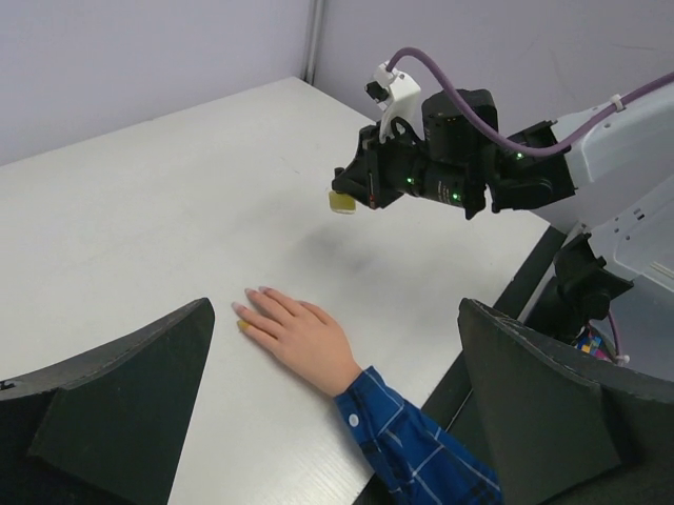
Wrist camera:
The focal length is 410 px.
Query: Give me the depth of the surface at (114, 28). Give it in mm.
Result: Close to 648 mm.
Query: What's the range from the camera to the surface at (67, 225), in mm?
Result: Maybe 577 mm.
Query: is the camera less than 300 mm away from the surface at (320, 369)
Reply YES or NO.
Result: NO
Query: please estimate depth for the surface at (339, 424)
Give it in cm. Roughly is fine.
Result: Close to 46 cm.
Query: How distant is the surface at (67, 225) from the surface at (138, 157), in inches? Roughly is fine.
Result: Straight line: 7 in.
